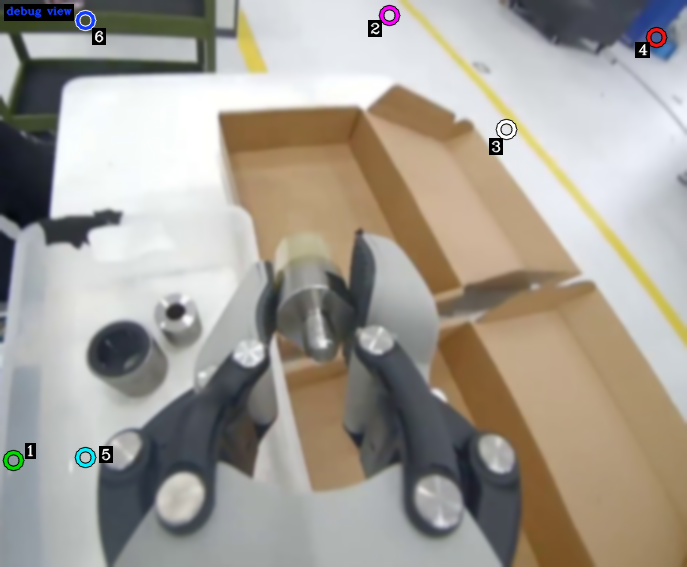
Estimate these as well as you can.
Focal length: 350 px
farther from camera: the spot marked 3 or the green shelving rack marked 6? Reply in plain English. Between the spot marked 3 and the green shelving rack marked 6, the object deeper in the scene is the spot marked 3.
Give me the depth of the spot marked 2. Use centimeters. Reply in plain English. The spot marked 2 appears at a camera distance of 220.5 cm.
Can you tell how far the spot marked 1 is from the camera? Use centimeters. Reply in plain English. The spot marked 1 appears at a camera distance of 21.6 cm.
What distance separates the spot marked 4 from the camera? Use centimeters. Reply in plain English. The camera is separated from the spot marked 4 by 308.3 cm.
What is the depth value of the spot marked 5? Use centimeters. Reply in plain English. In this image, the depth of the spot marked 5 is roughly 29.0 cm.
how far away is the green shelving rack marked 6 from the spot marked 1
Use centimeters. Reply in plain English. Straight-line distance, the spot marked 1 to the green shelving rack marked 6: 109.9 cm.
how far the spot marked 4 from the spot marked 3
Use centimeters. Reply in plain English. The straight-line distance between the spot marked 4 and the spot marked 3 is 301.4 cm.
